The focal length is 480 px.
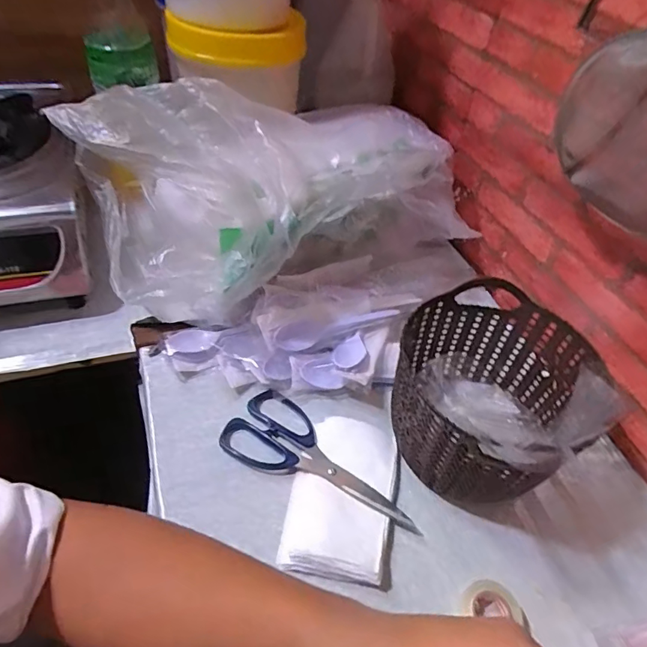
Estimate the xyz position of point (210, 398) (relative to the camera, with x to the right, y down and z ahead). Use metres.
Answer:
(-0.109, 0.072, 0.462)

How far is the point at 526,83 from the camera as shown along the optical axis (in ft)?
1.579

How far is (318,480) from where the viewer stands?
0.414m

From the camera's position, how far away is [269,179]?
0.435 m

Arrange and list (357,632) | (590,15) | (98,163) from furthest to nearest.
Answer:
(98,163), (590,15), (357,632)

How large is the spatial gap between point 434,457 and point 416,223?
283 millimetres

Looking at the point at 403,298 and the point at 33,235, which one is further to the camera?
the point at 403,298

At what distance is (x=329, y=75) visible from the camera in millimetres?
670

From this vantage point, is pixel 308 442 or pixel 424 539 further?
pixel 308 442

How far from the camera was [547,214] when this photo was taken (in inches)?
19.73

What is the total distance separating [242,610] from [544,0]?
0.556 metres

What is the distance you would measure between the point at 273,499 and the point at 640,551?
31.1 cm

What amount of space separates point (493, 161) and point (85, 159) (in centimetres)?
44.6

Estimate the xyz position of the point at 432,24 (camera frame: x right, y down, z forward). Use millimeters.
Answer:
(137, -376, 605)

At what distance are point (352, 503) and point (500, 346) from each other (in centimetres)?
20.7

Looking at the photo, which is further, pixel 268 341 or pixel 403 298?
pixel 403 298

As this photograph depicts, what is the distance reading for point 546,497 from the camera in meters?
0.430

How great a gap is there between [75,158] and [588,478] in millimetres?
593

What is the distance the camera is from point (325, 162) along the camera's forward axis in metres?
0.493

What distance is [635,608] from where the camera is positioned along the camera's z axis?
370 mm

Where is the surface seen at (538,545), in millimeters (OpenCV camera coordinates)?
(179, 185, 400)

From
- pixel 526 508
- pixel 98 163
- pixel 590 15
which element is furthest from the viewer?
pixel 98 163

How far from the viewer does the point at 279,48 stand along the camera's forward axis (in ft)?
1.604
